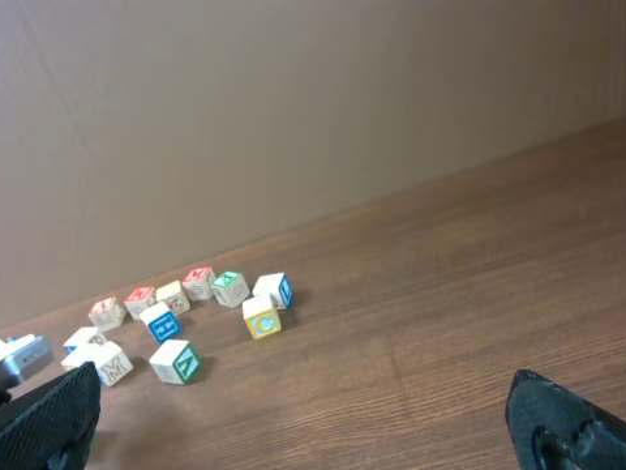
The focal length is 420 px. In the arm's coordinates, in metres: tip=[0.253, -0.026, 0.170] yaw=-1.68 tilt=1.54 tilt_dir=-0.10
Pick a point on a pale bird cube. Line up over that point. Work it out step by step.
Pale bird cube: pixel (260, 311)
Where the gripper would land: below the image
Error right in the image ≈ -0.097 m
Error up in the image ≈ 0.273 m
Image right, in the arm's axes = (cos(yaw), sin(yaw)) = (cos(-1.68), sin(-1.68)) = (-0.109, -0.994)
Image up, in the arm's axes = (-sin(yaw), cos(yaw)) = (0.994, -0.109)
Move = error right · image right + error up · image up = -0.097 · (-0.109, -0.994) + 0.273 · (0.994, -0.109) = (0.282, 0.067) m
Goal = tip + move = (0.253, -0.026) + (0.282, 0.067) = (0.535, 0.041) m
Distance to move = √(0.282² + 0.067²) = 0.290 m
Lined up before moving (within 0.02 m)? 0.290 ≥ 0.02, so no
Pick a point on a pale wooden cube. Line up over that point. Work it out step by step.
Pale wooden cube: pixel (231, 289)
Where the gripper would land: below the image
Error right in the image ≈ -0.142 m
Error up in the image ≈ 0.342 m
Image right, in the arm's axes = (cos(yaw), sin(yaw)) = (cos(-1.68), sin(-1.68)) = (-0.109, -0.994)
Image up, in the arm's axes = (-sin(yaw), cos(yaw)) = (0.994, -0.109)
Move = error right · image right + error up · image up = -0.142 · (-0.109, -0.994) + 0.342 · (0.994, -0.109) = (0.355, 0.104) m
Goal = tip + move = (0.253, -0.026) + (0.355, 0.104) = (0.608, 0.078) m
Distance to move = √(0.355² + 0.104²) = 0.370 m
Lined up before moving (within 0.02 m)? 0.370 ≥ 0.02, so no
